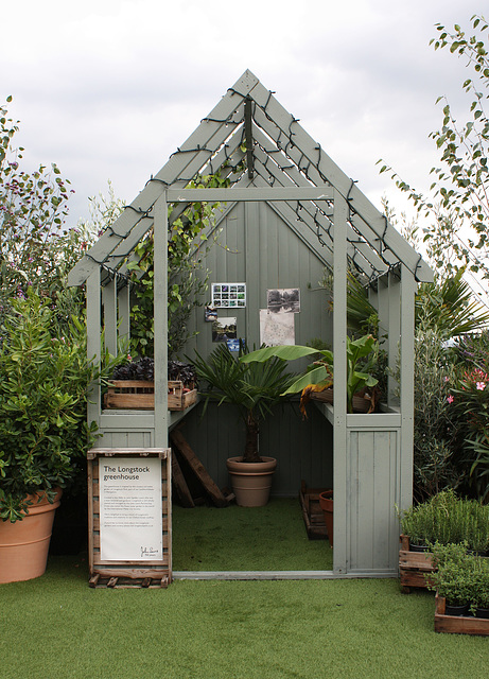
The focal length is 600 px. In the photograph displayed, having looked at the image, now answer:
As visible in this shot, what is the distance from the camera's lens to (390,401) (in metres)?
4.59

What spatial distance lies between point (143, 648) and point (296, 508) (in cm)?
299

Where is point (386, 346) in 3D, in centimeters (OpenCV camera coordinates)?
(124, 6, 524)

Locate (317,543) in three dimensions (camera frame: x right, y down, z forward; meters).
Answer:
(0.58, 1.61, 4.74)

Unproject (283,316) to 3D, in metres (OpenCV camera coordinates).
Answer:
(0.42, -0.24, 6.38)

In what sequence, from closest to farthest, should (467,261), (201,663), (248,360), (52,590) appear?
1. (201,663)
2. (52,590)
3. (248,360)
4. (467,261)

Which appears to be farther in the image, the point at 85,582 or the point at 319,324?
the point at 319,324

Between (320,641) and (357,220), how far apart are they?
2816 mm

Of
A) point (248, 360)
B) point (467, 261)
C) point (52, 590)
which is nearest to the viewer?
point (52, 590)

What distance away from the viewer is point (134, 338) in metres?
5.44

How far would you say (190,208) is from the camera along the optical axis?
5.28m

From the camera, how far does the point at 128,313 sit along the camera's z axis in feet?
17.1

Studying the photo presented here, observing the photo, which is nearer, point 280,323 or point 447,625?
point 447,625

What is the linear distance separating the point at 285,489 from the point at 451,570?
3.22 metres

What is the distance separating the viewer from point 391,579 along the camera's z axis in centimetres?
399

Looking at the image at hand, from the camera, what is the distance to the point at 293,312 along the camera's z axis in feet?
21.0

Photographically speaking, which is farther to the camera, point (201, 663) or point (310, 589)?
point (310, 589)

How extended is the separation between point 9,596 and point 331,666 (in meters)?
2.03

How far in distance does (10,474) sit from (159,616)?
4.19ft

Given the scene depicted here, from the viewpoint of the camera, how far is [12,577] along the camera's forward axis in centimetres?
390

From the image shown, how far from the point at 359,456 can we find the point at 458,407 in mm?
1039

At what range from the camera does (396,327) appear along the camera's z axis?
4531 millimetres

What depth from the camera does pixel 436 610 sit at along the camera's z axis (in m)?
3.23
